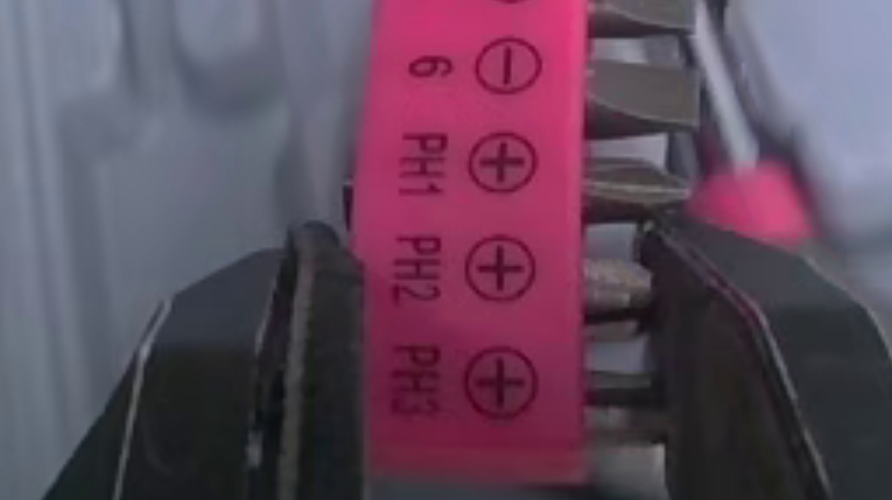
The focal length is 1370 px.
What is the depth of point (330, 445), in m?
0.07
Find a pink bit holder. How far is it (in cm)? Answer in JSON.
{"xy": [494, 120], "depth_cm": 10.2}
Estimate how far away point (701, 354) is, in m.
0.09
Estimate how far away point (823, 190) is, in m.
0.12
